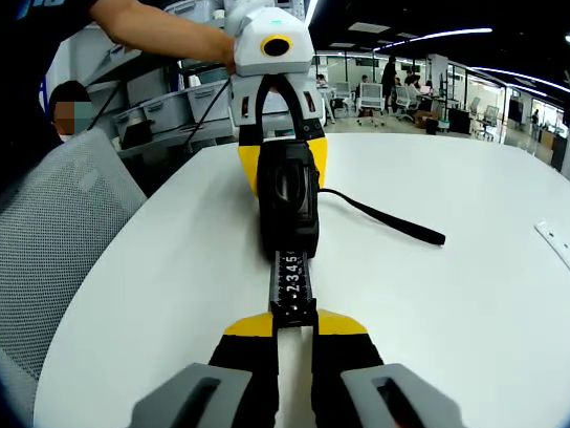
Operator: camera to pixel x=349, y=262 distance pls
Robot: Approximately 6.8 inches.
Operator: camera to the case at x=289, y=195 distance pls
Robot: Approximately 6.0 inches.
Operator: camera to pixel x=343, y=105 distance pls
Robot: Approximately 159.3 inches.
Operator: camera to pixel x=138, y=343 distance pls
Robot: Approximately 4.6 inches.
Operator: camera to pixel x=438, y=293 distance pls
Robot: Approximately 5.1 inches.
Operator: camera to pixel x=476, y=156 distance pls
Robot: Approximately 14.4 inches.
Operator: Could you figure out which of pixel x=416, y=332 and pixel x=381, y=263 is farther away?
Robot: pixel x=381, y=263
